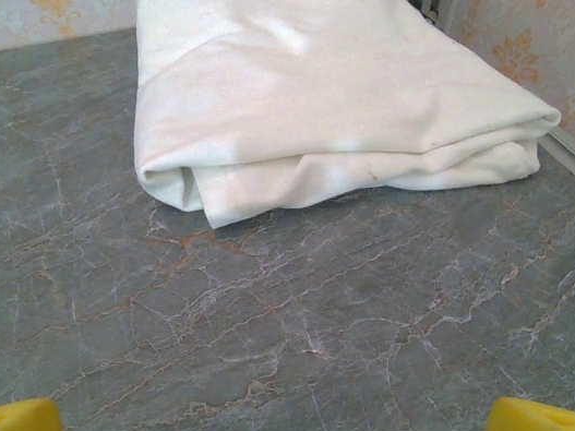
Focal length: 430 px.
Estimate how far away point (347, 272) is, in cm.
19.4
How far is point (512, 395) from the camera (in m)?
0.156
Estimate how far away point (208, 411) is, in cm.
15.7
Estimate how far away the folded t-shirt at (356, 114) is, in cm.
23.2
